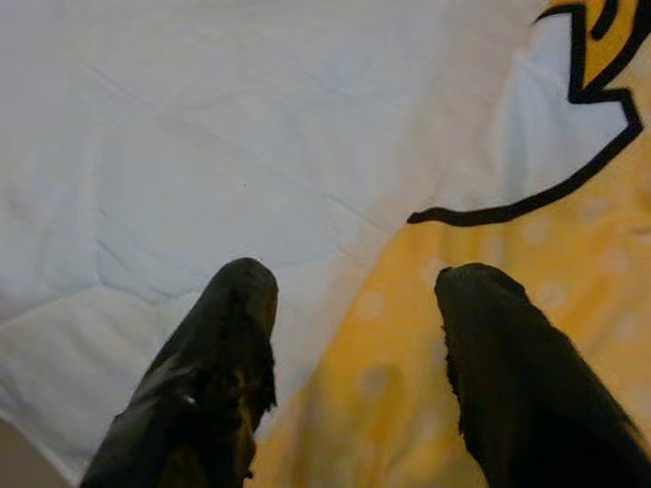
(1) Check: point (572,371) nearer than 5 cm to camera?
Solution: no
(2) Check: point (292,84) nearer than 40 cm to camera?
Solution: yes
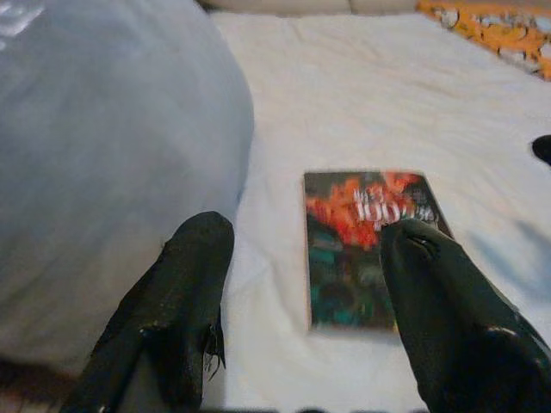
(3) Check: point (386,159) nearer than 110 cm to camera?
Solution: yes
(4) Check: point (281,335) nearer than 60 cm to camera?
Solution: yes
